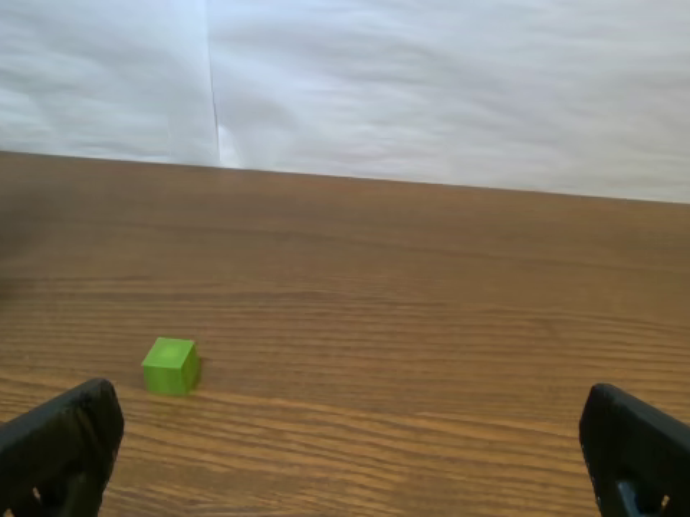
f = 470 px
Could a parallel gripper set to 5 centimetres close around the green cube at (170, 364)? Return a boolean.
True
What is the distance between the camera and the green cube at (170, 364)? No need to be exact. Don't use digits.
Thirty centimetres.
